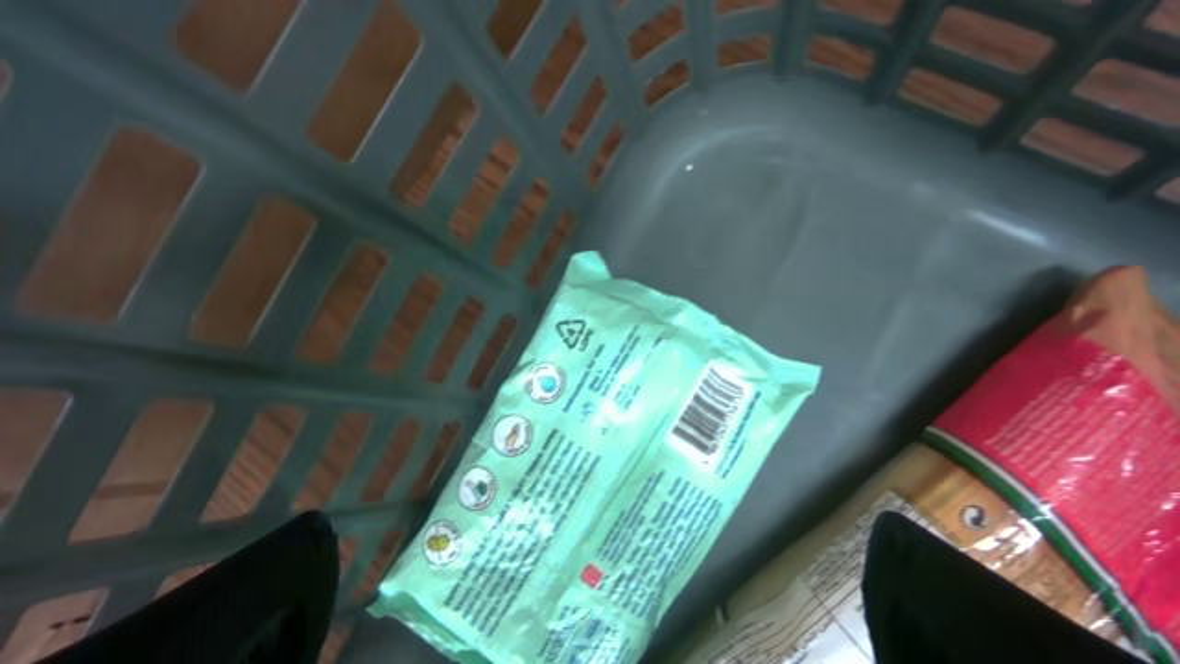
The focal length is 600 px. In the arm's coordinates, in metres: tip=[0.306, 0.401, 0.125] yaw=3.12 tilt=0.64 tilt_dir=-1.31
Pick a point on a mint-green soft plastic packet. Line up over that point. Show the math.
Mint-green soft plastic packet: at (646, 406)
Spot straight below the gripper: (644, 493)
Offset right in the picture ≈ 0.000 m
Offset up in the picture ≈ 0.025 m
Picture right, in the arm's axes = (cos(yaw), sin(yaw)) = (cos(3.12), sin(3.12)) = (-1.000, 0.022)
Picture up, in the arm's axes = (-sin(yaw), cos(yaw)) = (-0.022, -1.000)
Move = offset right · picture right + offset up · picture up = 0.000 · (-1.000, 0.022) + 0.025 · (-0.022, -1.000) = (-0.001, -0.025) m
New position = tip + move = (0.306, 0.401) + (-0.001, -0.025) = (0.305, 0.376) m
Distance to move = √((-0.001)² + (-0.025)²) = 0.025 m
Lined up before the move (within 0.02 m)? 0.025 ≥ 0.02, so no
